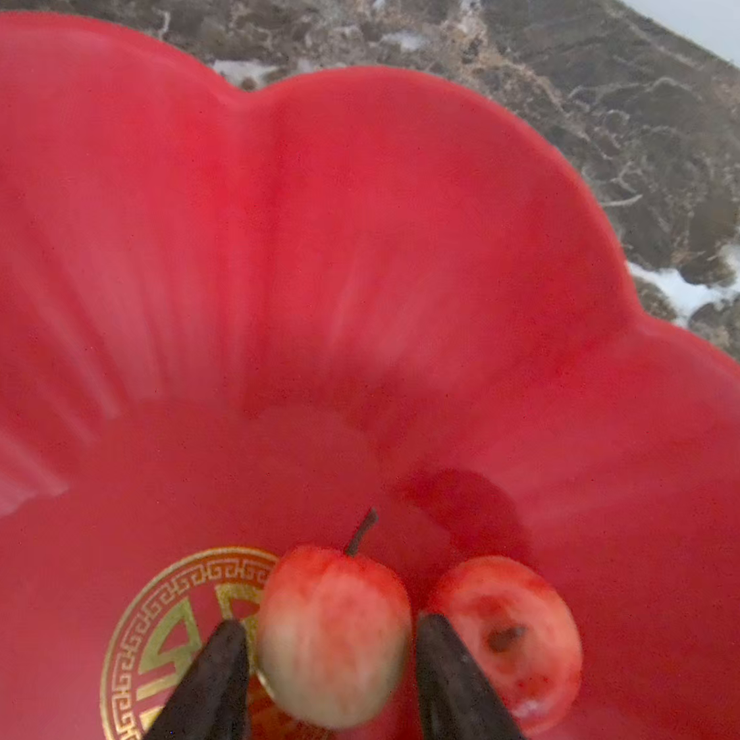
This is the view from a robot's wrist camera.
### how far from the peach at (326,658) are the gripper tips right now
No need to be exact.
0.01 metres, roughly.

